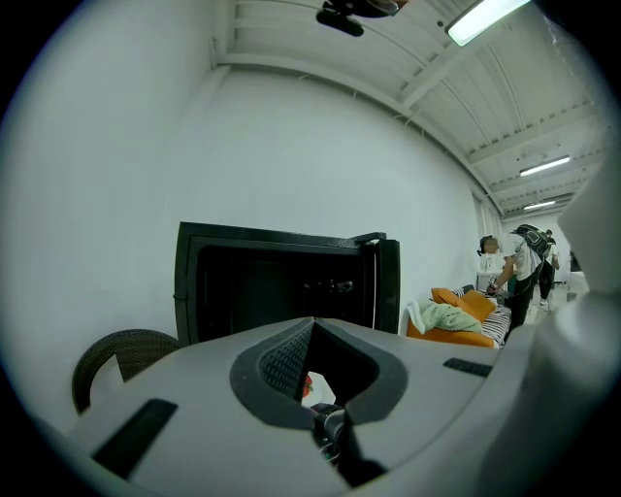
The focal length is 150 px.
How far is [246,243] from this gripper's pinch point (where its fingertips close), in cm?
16.3

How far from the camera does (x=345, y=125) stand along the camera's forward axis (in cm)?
99.6

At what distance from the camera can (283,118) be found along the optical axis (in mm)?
839

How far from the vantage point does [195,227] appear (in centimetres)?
18.4

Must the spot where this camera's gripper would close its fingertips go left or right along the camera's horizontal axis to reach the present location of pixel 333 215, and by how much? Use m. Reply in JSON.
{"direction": "right", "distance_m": 0.120}

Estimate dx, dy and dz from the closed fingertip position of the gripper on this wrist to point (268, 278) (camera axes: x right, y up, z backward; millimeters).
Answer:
(-165, -60, -397)

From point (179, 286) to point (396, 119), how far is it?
7.347 feet

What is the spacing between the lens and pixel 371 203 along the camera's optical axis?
38.28 inches

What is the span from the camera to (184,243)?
0.175m

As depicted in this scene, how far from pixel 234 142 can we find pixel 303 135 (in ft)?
1.498

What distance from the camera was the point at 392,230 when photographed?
1.015m

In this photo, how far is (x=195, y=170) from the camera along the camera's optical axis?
648 millimetres

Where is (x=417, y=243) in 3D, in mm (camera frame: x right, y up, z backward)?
(908, 30, -1103)

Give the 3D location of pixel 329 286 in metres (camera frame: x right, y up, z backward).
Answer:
(0.043, -0.099, -0.351)

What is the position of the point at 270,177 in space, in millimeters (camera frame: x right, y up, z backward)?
(-239, 398, -775)

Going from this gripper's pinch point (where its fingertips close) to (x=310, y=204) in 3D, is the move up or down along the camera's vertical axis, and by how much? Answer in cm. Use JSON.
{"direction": "up", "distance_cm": 30.0}

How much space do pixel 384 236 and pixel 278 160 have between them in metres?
0.794

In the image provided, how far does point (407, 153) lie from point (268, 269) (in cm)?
168.4

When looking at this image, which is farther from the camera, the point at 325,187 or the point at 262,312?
the point at 325,187

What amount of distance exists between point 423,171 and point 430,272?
1.072 m

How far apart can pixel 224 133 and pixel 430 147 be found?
2.347 meters

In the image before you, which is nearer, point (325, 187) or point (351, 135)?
point (325, 187)

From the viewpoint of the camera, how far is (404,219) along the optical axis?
42.06 inches

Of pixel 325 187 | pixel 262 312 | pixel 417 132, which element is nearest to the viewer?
pixel 262 312

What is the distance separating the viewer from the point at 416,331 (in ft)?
2.901

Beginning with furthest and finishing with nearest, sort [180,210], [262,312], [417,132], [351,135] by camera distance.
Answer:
[417,132] > [351,135] > [180,210] > [262,312]

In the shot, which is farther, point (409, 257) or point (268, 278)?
point (409, 257)
